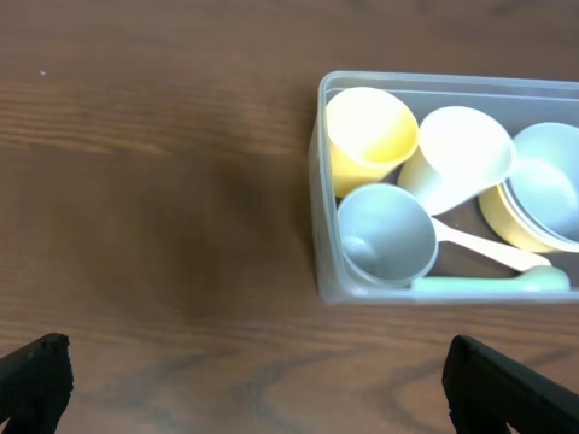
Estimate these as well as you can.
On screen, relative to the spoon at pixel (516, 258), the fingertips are lower.
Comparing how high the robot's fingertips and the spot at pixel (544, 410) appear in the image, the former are higher.
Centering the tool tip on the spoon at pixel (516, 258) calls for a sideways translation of 24.9 cm to the right.
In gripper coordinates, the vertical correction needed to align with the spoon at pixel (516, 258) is 12.3 cm down.
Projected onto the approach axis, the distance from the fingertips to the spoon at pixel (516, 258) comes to 24.2 cm.
